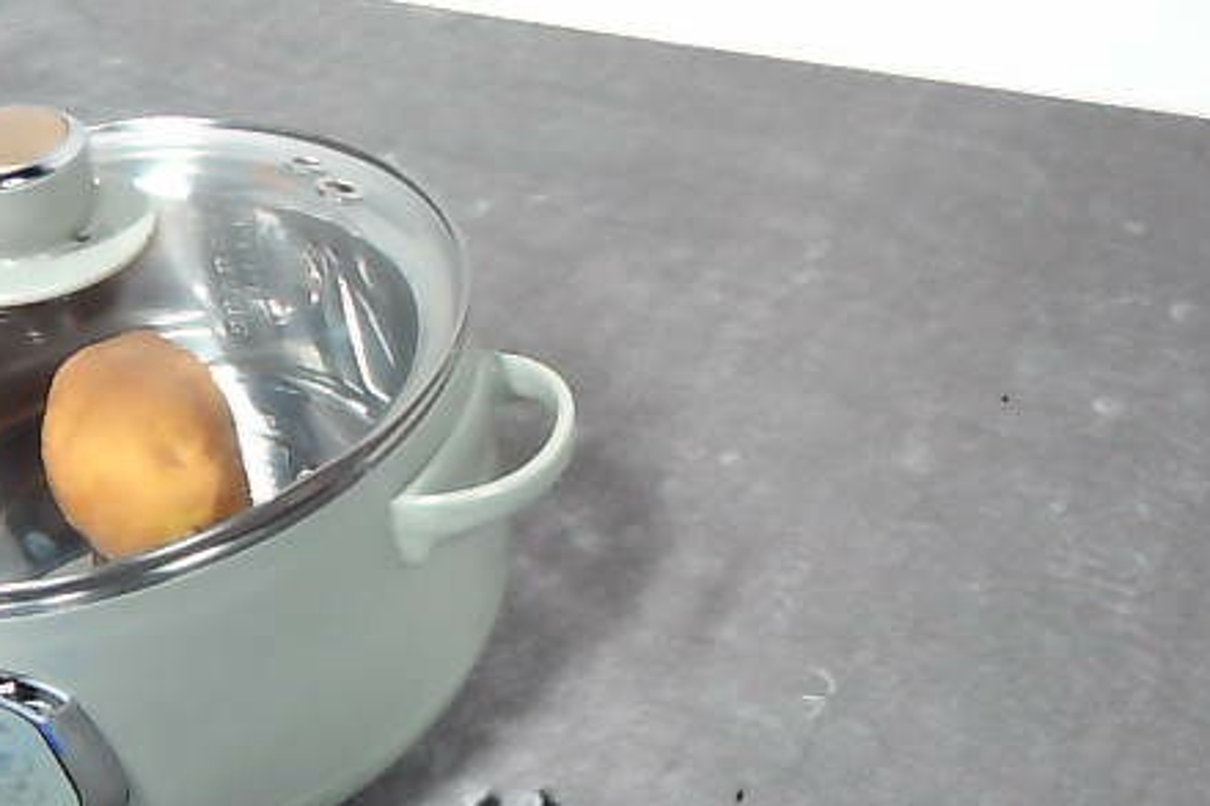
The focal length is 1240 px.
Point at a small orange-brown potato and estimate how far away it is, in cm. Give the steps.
Pixel: (144, 466)
Opposite edges: (45, 471), (230, 410)
Size in pixels = sqrt((230 - 45)^2 + (471 - 410)^2) = 195 px
Physical size ≈ 6.0 cm
Depth = focal length * physical size / size in pixels = 1240 * 6.0 / 195 = 38.2 cm
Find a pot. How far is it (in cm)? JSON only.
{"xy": [4, 700], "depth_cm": 29.7}
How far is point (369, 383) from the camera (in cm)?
42.3
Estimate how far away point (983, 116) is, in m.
0.70
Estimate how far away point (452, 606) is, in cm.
37.3
